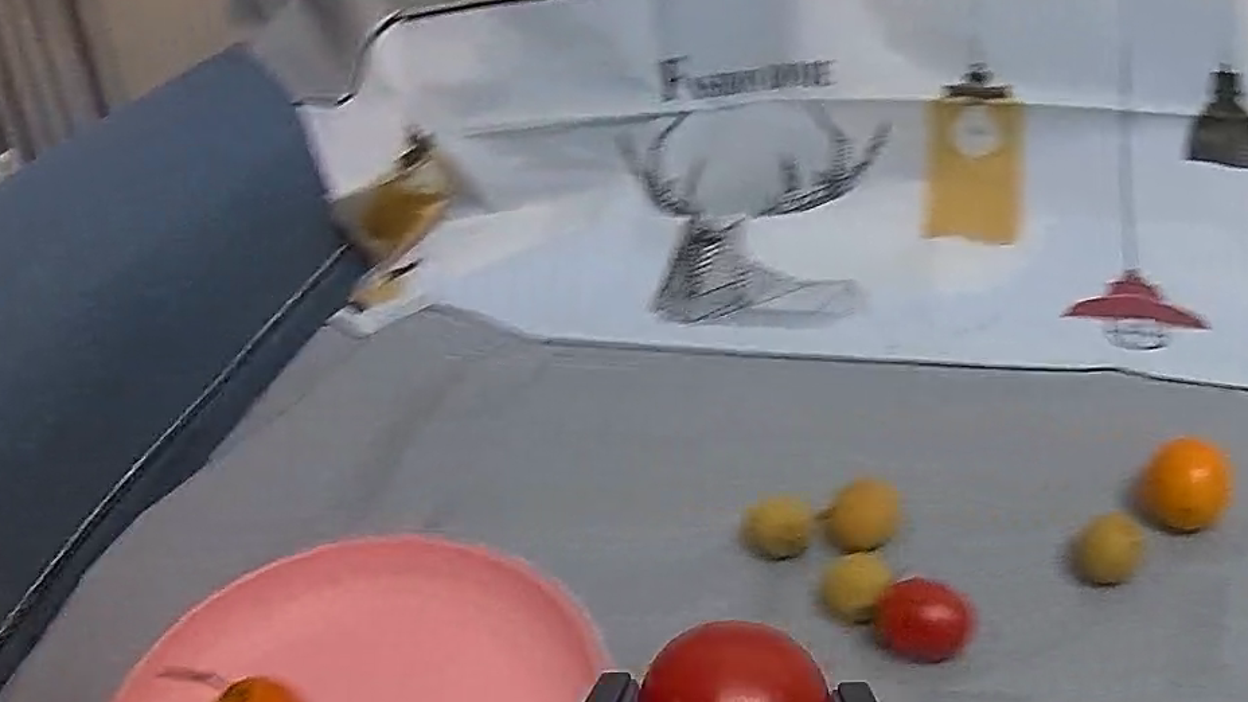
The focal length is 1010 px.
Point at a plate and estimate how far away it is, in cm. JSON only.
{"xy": [367, 601], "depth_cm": 38.7}
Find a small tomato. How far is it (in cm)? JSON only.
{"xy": [920, 616], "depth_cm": 35.2}
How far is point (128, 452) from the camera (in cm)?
43.5
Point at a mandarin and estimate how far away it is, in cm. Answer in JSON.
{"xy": [1185, 486], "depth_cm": 38.4}
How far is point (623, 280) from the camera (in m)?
0.593
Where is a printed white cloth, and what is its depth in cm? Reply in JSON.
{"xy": [1016, 214], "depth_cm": 59.4}
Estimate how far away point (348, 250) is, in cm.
63.1
